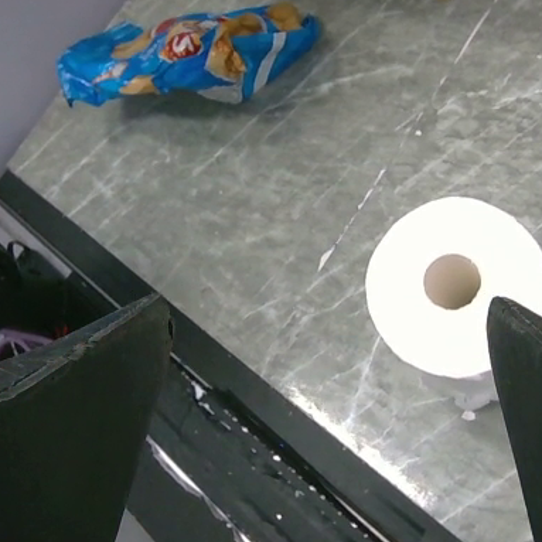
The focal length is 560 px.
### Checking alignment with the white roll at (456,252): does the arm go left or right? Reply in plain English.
Compared with the jaws, the white roll at (456,252) is off to the right.

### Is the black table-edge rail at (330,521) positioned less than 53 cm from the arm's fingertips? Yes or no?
Yes

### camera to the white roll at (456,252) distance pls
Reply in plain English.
From the viewpoint of this photo, the white roll at (456,252) is 33.7 cm away.

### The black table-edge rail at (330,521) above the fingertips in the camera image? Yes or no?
No.

